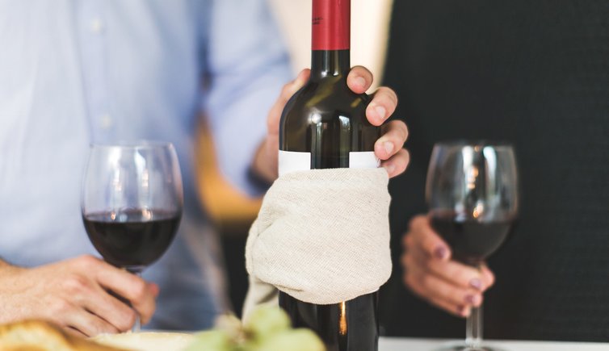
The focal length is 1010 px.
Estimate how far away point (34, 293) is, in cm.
90.6
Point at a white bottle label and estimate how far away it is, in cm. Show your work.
Pixel: (305, 160)
Edges: (279, 162), (379, 160)
Span in pixels = sqrt((379 - 279)^2 + (162 - 160)^2) = 100 px
True span: about 7.5 cm
Distance from the camera = focal length * true span / span in pixels = 1010 * 7.5 / 100 = 75.8 cm
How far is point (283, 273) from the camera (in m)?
0.726
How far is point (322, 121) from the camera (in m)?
0.762
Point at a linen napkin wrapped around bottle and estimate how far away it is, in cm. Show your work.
Pixel: (320, 237)
Edges: (244, 307), (388, 181)
Span in pixels = sqrt((388 - 244)^2 + (307 - 181)^2) = 191 px
True span: about 13.8 cm
Distance from the camera = focal length * true span / span in pixels = 1010 * 13.8 / 191 = 73.0 cm
